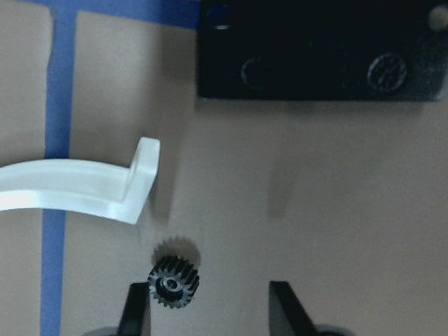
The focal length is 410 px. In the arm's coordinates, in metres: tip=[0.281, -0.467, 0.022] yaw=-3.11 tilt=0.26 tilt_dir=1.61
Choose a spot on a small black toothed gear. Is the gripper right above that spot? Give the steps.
Small black toothed gear: pixel (173, 280)
Spot straight below the gripper: (203, 257)
Error right in the image: about -0.014 m
Error up in the image: about -0.007 m
Image right, in the arm's axes = (cos(yaw), sin(yaw)) = (cos(-3.11), sin(-3.11)) = (-1.000, -0.032)
Image up, in the arm's axes = (-sin(yaw), cos(yaw)) = (0.032, -1.000)
Move = error right * image right + error up * image up = -0.014 * (-1.000, -0.032) + (-0.007) * (0.032, -1.000) = (0.014, 0.007) m
Goal = tip + move = (0.281, -0.467) + (0.014, 0.007) = (0.295, -0.460) m
Distance to move = sqrt(0.014^2 + 0.007^2) = 0.016 m
Lined up (within 0.02 m)? 0.016 < 0.02, so yes
